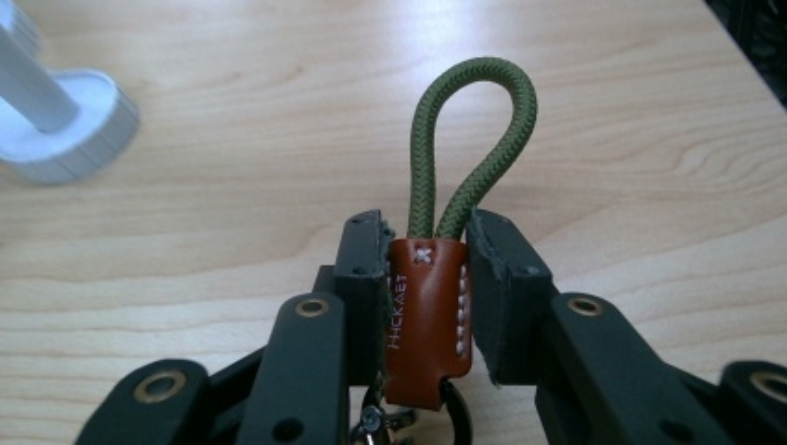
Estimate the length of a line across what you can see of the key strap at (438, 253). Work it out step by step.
Actual size ≈ 9.0 cm
Opposite edges: (399, 403), (490, 58)
Size in the image = √((490 − 399)² + (403 − 58)²) = 357 px
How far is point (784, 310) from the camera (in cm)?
13.1
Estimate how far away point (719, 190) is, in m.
0.155
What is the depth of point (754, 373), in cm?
5.7
